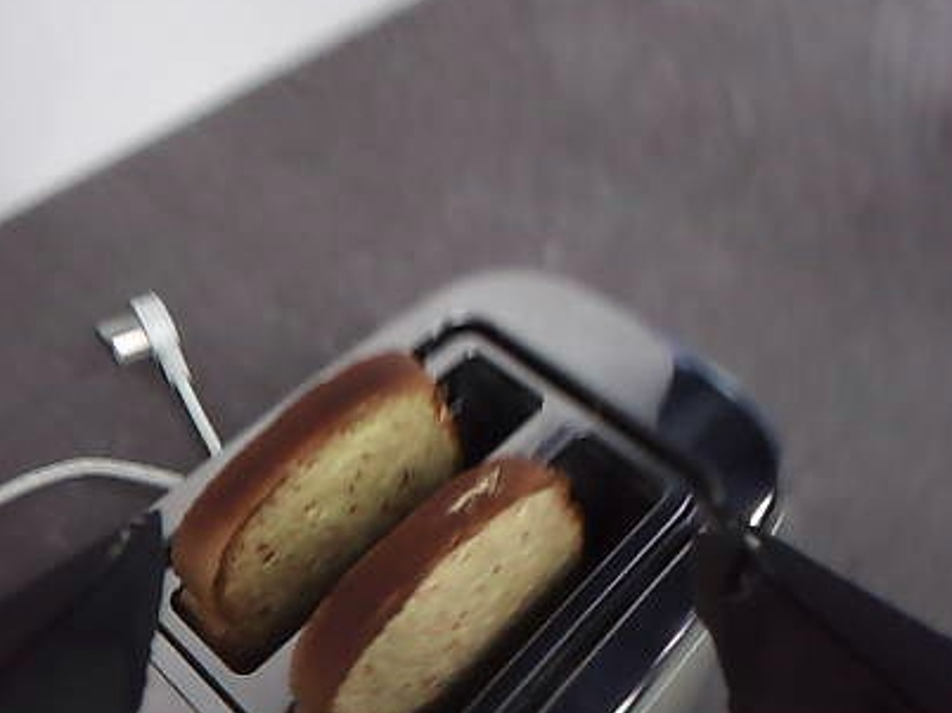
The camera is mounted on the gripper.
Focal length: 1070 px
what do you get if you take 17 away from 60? 43
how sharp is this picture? it's rather soft and grainy, with the background noticeably blurry.
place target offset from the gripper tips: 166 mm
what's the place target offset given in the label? 166 mm
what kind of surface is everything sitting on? it's a plain grayish-brown surface, with a white area beyond it in the top left corner.
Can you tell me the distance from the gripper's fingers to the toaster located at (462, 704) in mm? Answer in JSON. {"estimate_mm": 189}
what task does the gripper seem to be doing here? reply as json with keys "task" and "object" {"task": "putting bread into or taking it out of a toaster", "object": "bread slice"}
